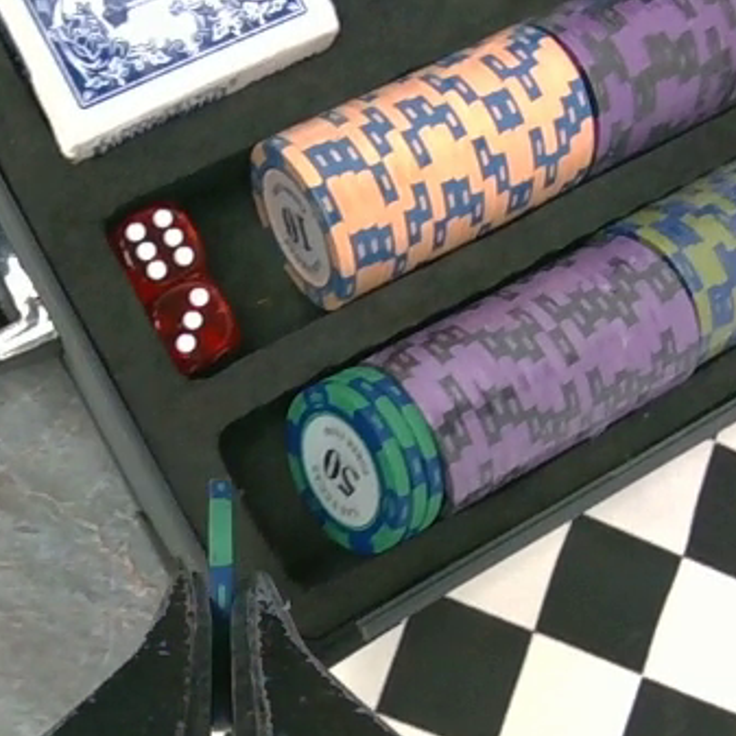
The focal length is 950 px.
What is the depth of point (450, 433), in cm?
19.3
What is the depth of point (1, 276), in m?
0.198
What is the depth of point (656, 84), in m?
0.208
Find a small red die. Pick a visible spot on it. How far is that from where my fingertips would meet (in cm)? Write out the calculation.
Where the fingertips would meet: pixel (225, 590), depth ~ 15.0 cm
Small red die: pixel (191, 315), depth ~ 20.6 cm
Forward = object depth - fingertip depth = 20.6 - 15.0 = 5.6 cm
Right of the fingertips ~ -0.8 cm
Down from the fingertips ~ -5.3 cm
Straight-line distance = sqrt(forward**2 + right**2 + down**2) = sqrt(5.6**2 + (-0.8)**2 + (-5.3)**2) = 7.8 cm
